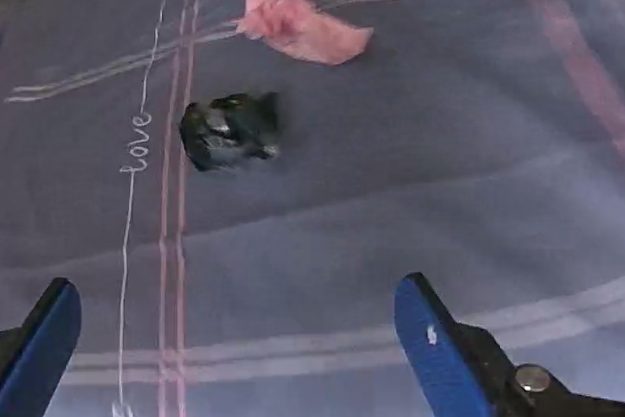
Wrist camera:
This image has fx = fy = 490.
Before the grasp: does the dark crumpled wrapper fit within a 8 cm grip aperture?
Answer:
Yes.
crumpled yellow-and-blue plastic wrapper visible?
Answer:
No.
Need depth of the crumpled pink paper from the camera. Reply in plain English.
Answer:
Depth: 36.8 cm.
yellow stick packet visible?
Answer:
No.
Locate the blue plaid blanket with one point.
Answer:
(406,196)
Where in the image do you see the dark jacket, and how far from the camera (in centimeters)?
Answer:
I can't find the dark jacket in this picture.
